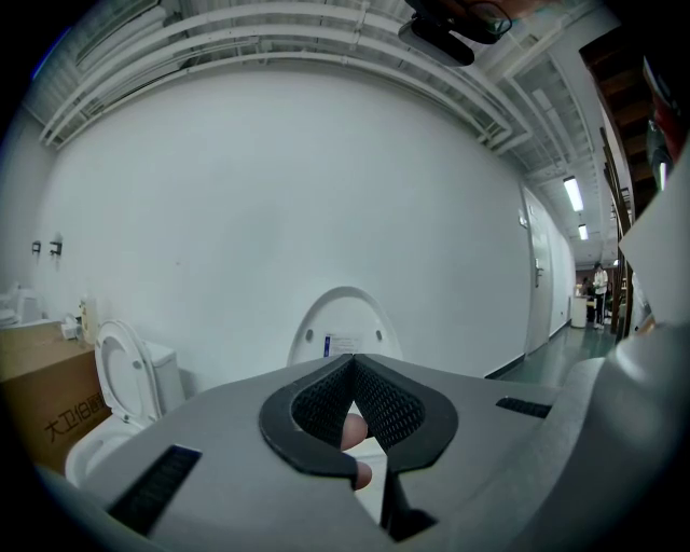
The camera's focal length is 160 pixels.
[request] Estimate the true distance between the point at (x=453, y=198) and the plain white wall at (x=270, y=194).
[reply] My estimate is 1050 mm.
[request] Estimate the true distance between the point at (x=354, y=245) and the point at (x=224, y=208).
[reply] My estimate is 593 mm.
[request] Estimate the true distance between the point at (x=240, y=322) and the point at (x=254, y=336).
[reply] My estimate is 80 mm.
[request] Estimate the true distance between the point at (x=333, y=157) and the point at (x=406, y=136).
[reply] My estimate is 567 mm.
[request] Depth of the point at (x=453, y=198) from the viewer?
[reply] It's roughly 881 mm from the lens.
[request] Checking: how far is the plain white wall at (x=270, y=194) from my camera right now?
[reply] Close to 627 mm.
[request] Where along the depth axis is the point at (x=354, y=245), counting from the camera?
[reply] I'd say 700 mm.
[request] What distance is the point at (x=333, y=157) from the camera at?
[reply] It's about 706 mm away.
